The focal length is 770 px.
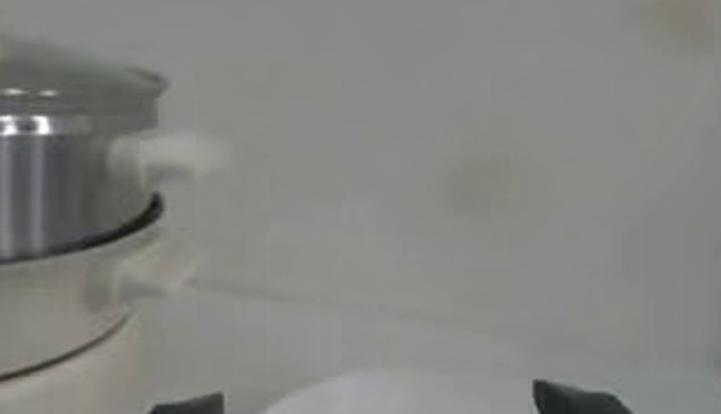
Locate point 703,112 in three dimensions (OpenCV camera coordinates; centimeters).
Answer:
(31.3, -8.5, 70.5)

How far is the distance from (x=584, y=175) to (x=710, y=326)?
19.7cm

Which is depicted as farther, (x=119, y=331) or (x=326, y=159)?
(x=326, y=159)

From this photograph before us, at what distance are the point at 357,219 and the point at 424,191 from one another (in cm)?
6.9

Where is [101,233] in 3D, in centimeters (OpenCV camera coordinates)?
(-12.7, 1.3, 37.2)

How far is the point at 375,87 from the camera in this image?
0.71 metres

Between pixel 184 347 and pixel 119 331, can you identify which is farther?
pixel 184 347

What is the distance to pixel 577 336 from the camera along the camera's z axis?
2.445 feet

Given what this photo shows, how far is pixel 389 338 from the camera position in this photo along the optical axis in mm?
682

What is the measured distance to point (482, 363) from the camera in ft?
2.16

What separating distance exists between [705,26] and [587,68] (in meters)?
0.11

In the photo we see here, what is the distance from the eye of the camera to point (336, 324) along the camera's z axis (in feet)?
2.29

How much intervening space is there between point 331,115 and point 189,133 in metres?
0.14

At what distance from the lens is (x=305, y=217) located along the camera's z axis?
28.99 inches

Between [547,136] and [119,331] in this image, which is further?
[547,136]

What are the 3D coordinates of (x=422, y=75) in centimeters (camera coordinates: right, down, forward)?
(5.6, -12.0, 70.8)

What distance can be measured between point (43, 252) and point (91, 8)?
446 mm

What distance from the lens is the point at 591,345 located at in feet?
2.44

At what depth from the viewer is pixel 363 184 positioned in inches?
28.69

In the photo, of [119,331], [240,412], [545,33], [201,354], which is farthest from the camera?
[545,33]

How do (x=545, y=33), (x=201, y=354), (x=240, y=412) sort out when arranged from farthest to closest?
(x=545, y=33) > (x=201, y=354) > (x=240, y=412)

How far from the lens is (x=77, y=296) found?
362 mm

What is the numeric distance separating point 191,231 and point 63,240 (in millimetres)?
393
